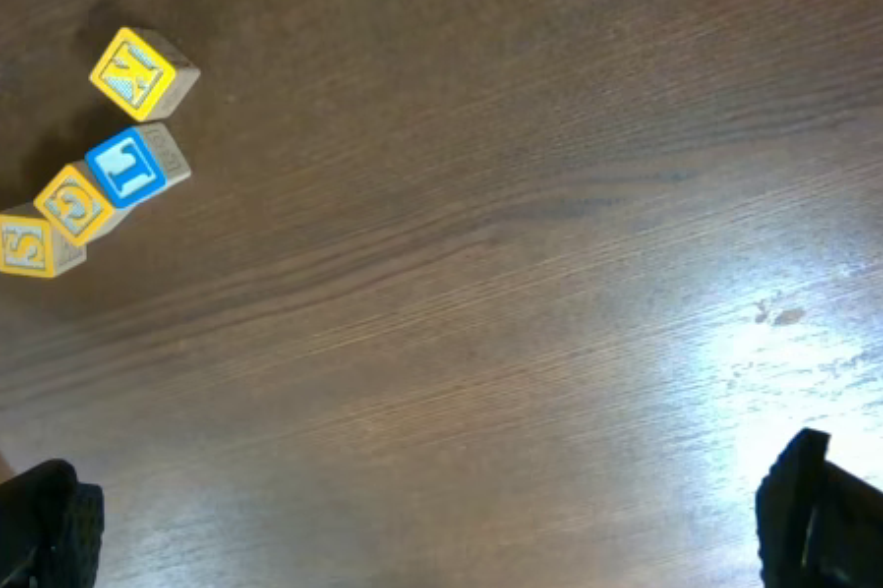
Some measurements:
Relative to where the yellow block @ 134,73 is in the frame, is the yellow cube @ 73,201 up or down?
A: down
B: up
A
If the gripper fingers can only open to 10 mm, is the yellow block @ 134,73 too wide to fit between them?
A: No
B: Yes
B
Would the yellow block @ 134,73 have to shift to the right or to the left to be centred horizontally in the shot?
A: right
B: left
A
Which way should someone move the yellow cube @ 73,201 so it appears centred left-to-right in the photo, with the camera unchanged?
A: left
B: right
B
